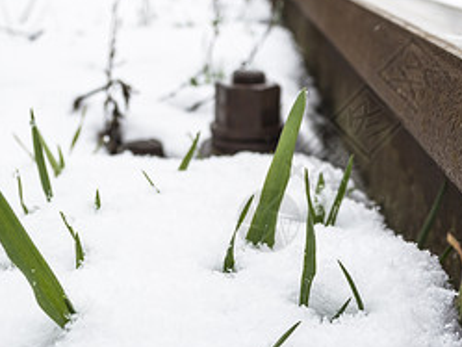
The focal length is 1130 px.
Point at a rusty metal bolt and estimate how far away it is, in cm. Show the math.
Pixel: (245, 114)
Edges: (234, 153), (256, 71)
Size in pixels = √((256 - 234)² + (153 - 71)²) = 85 px
Real size ≈ 6.0 cm
Distance from the camera = focal length · real size / size in pixels = 1130 · 6.0 / 85 = 79.8 cm
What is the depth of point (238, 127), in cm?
80.0
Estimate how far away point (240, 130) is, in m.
0.800
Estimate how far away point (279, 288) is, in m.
0.543
